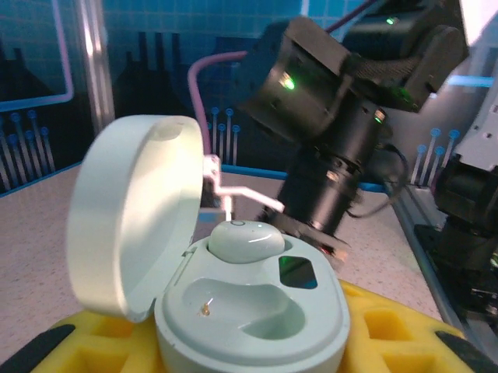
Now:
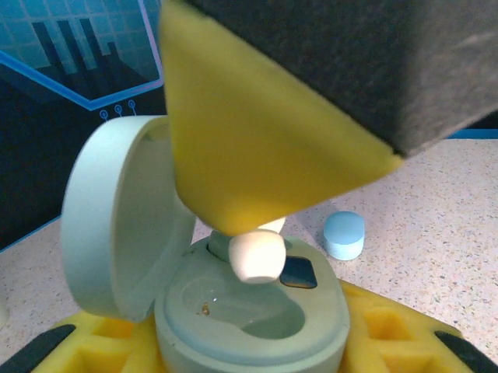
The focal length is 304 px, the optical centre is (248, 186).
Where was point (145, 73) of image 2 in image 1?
[52, 85]
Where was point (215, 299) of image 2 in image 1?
moved
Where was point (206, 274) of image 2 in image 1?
moved
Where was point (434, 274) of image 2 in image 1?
hidden
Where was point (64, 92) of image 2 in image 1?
out of view
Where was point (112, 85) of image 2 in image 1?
[12, 92]
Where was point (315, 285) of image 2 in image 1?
on the gripper
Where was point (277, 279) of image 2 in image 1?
moved
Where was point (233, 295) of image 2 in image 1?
moved
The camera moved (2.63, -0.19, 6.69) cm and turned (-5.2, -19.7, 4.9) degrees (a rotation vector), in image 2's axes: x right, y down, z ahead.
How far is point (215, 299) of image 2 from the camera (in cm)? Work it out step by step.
Same point in image 1: it moved, so can't triangulate
Depth by eye ≈ 6.2 cm
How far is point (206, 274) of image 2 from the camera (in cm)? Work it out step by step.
Same point in image 1: it moved, so can't triangulate
Depth by eye ≈ 6.6 cm
